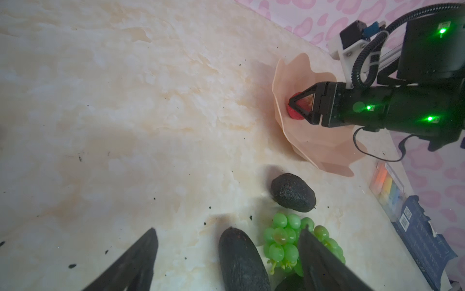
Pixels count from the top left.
**Question:** For the small round red-yellow fruit at (293, 113) to reach the avocado at (242, 259), which depth direction relative to the camera is needed: farther or closer?
**Answer:** Closer

**Question:** Compared with the avocado at (242, 259), is the small round red-yellow fruit at (293, 113) down or up in the picture?
**Answer:** Up

**Question:** To line the gripper up with the avocado at (242, 259) along the image's horizontal axis, should it move left or right?
**Answer:** Right

**Question:** Which way — right or left — should the gripper move to back off from the small round red-yellow fruit at (293, 113)?
**Answer:** Left

